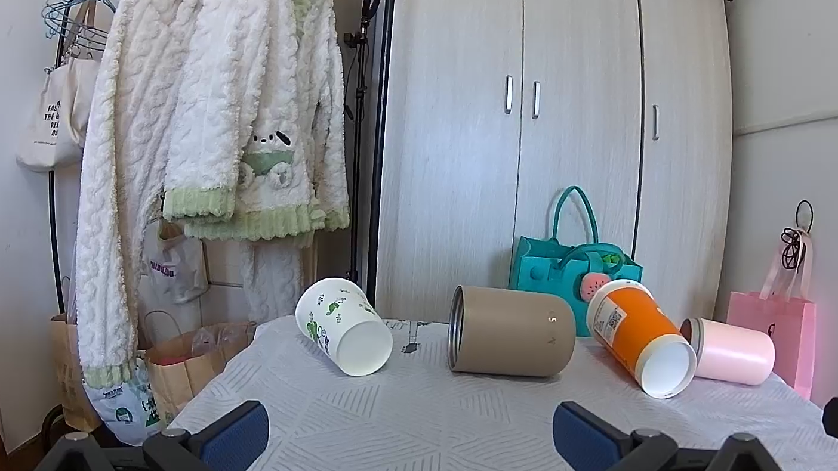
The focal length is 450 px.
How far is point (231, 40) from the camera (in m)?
0.589
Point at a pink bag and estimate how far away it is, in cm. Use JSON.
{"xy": [770, 311], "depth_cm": 81.3}
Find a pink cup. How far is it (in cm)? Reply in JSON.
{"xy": [733, 354], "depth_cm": 36.9}
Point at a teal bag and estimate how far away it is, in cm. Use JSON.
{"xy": [544, 265], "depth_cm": 90.8}
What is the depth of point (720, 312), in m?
1.131
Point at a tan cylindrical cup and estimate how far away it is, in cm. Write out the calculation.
Pixel: (501, 332)
Endpoints: (509, 374), (514, 291)
Apparent size = sqrt((514 - 509)^2 + (374 - 291)^2) = 83 px
Real size: about 7.1 cm
Depth = focal length * real size / apparent size = 450 * 7.1 / 83 = 38.5 cm
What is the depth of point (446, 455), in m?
0.264
